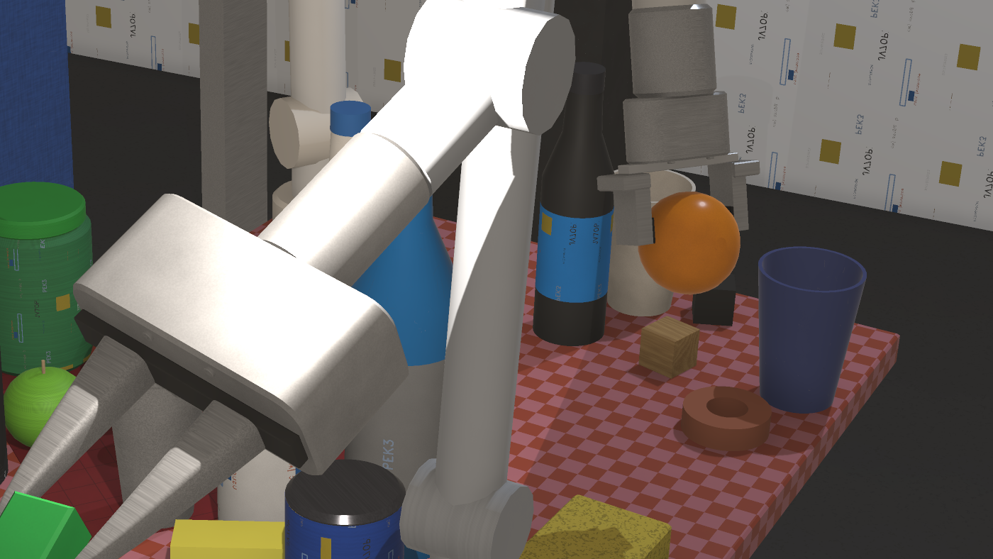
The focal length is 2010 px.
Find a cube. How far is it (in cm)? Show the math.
Position in the image: (716, 304)
Edges: (693, 297), (734, 300)
Span in pixels = √((734 - 693)² + (300 - 297)²) = 41 px
Actual span ≈ 3.5 cm
Distance from the camera = focal length × actual span / span in pixels = 2010 × 3.5 / 41 = 171.6 cm
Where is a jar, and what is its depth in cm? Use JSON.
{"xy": [42, 275], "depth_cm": 152.3}
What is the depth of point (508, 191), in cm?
106.6
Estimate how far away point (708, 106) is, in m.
1.32
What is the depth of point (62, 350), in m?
1.56
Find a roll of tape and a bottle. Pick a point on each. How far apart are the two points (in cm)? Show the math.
Roll of tape: at (725, 418), depth ≈ 152.0 cm
Bottle: at (575, 221), depth ≈ 161.0 cm
Offset in the image plane ≈ 18.7 cm
Depth offset = 161.0 - 152.0 = 9.0 cm
Distance = √(offset in the image plane² + depth offset²) = √(18.7² + 9.0²) = 20.8 cm
